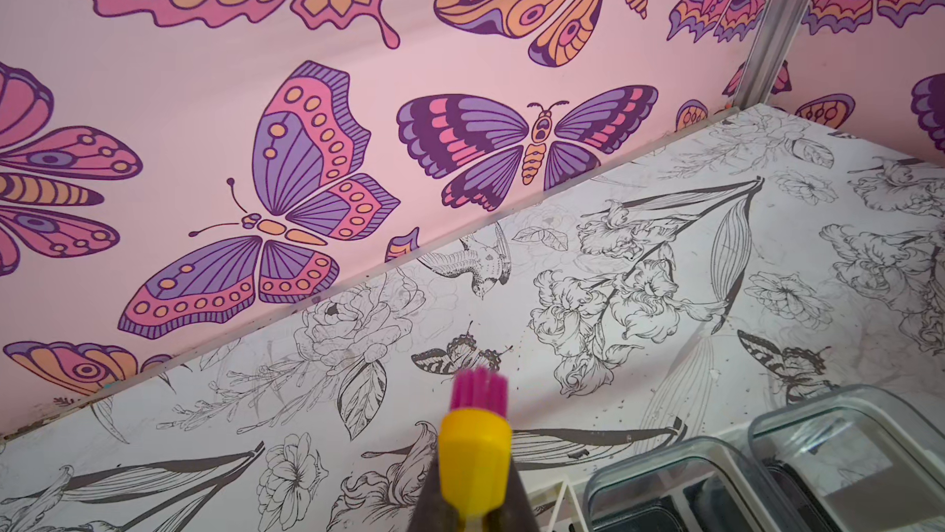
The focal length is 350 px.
Operator: Do you know how far the fingertips are from the yellow toothbrush seen at (473, 455)?
Robot: 30 mm.
